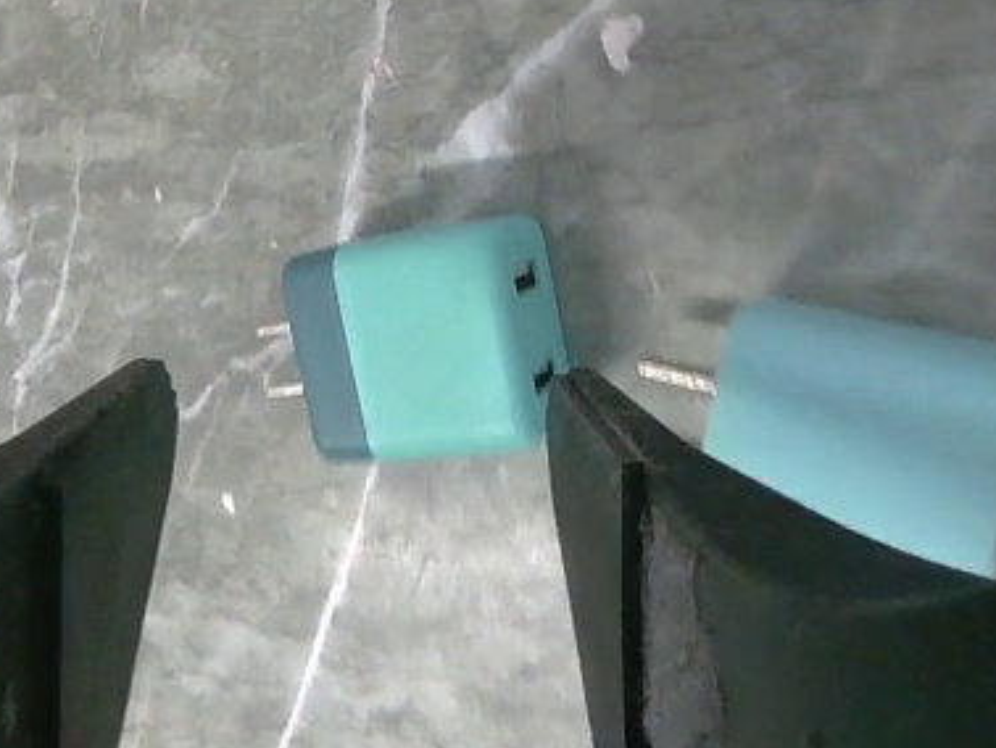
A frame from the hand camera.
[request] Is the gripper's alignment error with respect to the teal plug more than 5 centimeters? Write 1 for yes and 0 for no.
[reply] 0
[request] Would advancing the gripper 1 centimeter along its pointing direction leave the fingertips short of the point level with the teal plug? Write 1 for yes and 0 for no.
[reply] 1
